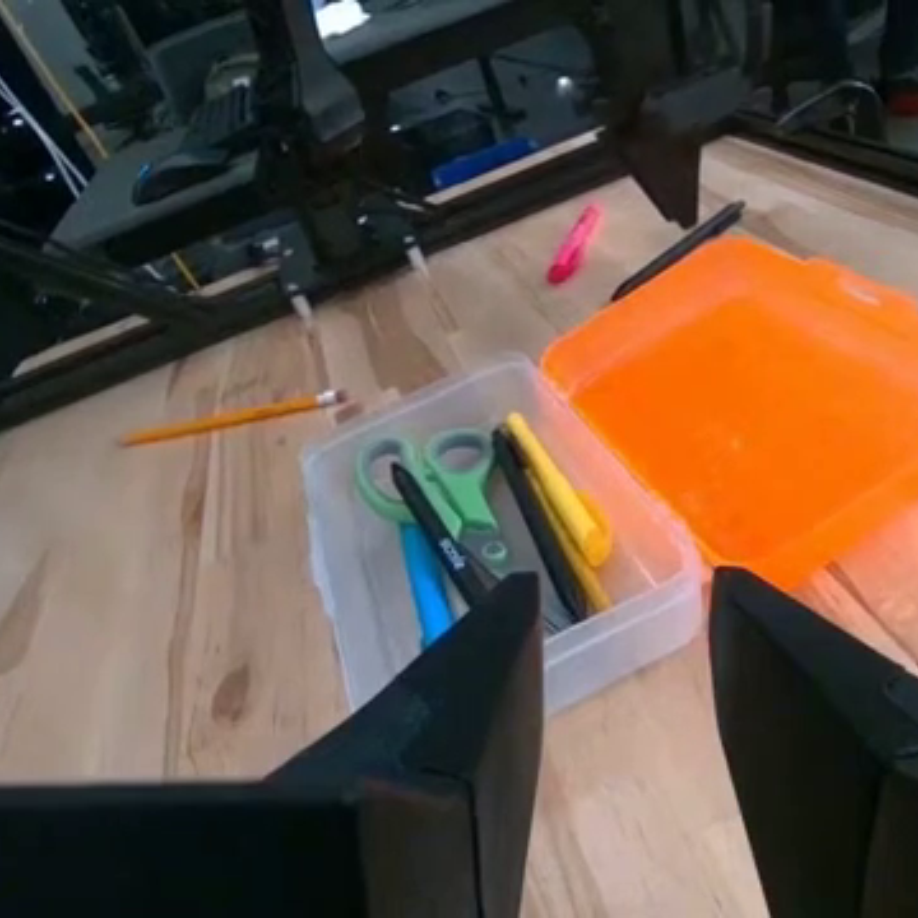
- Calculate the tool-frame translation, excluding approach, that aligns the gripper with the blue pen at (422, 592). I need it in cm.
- Aligning the claw with the blue pen at (422, 592) in gripper coordinates takes 6.1 cm left and 11.8 cm down.
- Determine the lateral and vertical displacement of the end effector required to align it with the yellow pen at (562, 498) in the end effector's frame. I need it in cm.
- Move the gripper 0.3 cm left and 9.1 cm down.
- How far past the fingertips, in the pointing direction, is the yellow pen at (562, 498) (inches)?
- The yellow pen at (562, 498): 9.5 in.
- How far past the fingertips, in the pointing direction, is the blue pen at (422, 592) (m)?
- Around 0.206 m to go.
